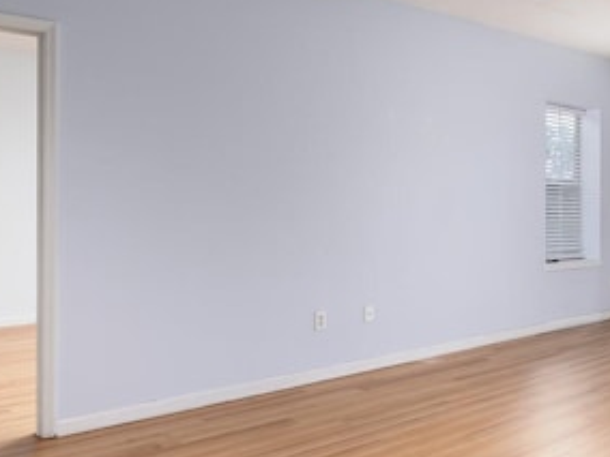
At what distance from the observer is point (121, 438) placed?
152 inches

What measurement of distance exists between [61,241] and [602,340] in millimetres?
4441

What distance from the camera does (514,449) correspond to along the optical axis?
3219 mm

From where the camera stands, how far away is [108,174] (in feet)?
13.2

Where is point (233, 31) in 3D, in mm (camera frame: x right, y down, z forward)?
(-433, -1289, 4393)

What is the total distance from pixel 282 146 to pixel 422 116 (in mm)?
1319

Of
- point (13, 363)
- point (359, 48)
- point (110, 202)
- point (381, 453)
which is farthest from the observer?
point (13, 363)

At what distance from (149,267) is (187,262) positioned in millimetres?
228

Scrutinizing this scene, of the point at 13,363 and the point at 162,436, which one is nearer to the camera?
the point at 162,436

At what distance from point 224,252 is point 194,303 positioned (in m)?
0.37

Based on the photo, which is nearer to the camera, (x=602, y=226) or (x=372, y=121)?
(x=372, y=121)

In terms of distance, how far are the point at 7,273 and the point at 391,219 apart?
4.38m

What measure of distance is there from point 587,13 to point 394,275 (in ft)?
8.96

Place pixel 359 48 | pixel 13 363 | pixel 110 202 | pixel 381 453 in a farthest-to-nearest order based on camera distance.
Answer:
1. pixel 13 363
2. pixel 359 48
3. pixel 110 202
4. pixel 381 453

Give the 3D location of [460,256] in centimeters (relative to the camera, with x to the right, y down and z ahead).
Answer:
(136, 24, 551)

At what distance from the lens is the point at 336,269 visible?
4.86 metres

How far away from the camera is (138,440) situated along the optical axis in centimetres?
380

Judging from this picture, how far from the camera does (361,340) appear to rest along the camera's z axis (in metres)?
5.01

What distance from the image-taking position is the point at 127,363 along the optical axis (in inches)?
163

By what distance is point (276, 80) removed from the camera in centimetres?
456

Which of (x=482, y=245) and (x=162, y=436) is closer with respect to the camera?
(x=162, y=436)

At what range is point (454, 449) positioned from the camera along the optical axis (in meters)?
3.30

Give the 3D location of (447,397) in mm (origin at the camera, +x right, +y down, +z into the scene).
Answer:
(938, 1100, 4185)
